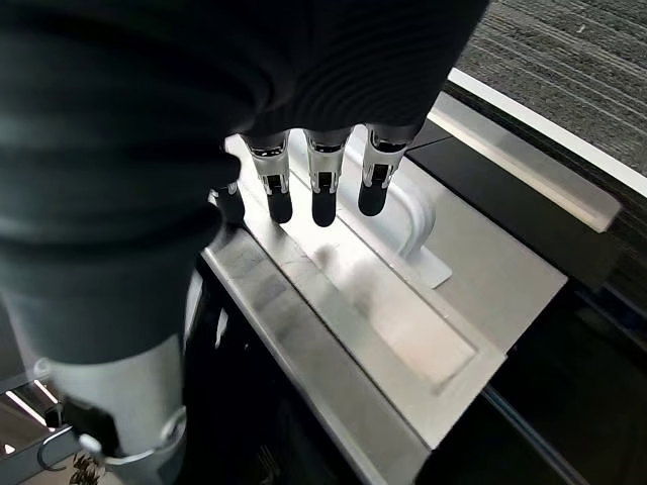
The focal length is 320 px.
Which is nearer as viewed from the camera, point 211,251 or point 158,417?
point 158,417

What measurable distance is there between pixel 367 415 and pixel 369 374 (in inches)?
0.79

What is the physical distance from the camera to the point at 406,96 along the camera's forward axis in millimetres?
80

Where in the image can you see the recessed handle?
[420, 222]

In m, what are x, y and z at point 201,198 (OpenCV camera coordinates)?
(-0.019, -0.011, 0.057)

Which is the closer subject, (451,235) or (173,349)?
(173,349)

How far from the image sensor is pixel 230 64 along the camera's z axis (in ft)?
0.157

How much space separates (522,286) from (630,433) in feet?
0.298

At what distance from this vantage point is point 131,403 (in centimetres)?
6.6

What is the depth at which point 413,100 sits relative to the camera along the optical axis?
0.269 ft

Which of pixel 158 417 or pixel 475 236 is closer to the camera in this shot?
pixel 158 417

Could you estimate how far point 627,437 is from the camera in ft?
0.530

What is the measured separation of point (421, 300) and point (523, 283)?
0.088 meters

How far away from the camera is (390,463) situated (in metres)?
0.109

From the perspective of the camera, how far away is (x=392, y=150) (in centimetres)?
12.0

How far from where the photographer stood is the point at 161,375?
0.068 meters

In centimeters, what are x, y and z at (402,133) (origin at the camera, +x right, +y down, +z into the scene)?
(3.1, -4.0, 10.3)

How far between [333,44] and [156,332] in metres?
0.065
